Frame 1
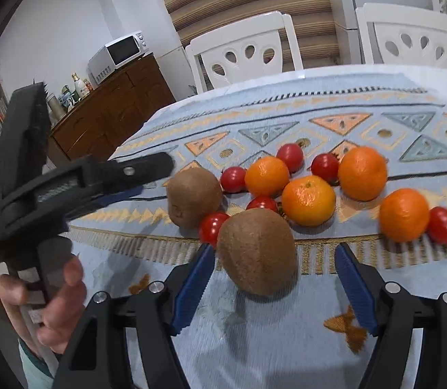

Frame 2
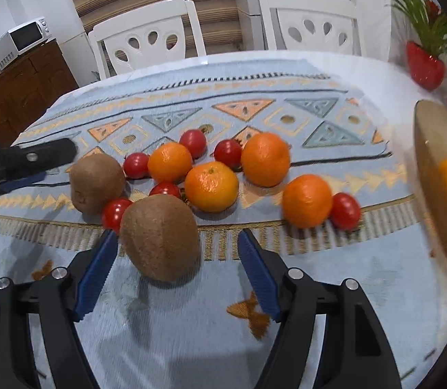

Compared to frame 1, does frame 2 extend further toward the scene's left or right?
right
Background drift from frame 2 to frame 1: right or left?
right
